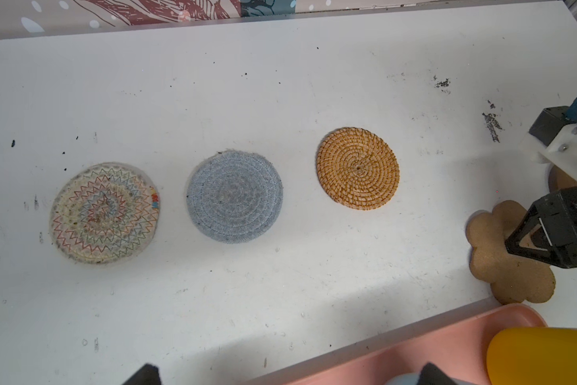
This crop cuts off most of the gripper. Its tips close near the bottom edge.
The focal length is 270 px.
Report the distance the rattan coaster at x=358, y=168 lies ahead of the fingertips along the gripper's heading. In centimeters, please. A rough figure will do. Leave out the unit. 27
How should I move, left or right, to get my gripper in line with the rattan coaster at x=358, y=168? right
